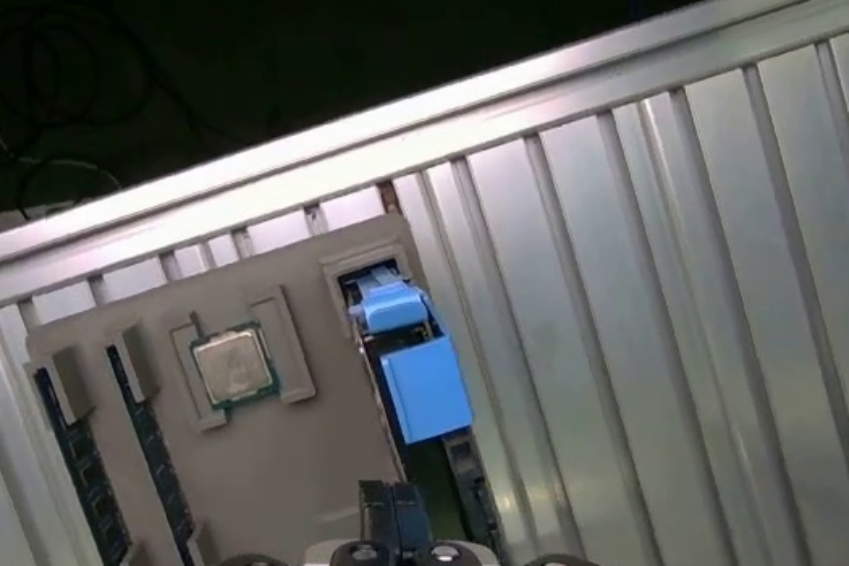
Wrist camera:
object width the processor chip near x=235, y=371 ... 3.4cm
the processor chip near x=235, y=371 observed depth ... 31.9cm
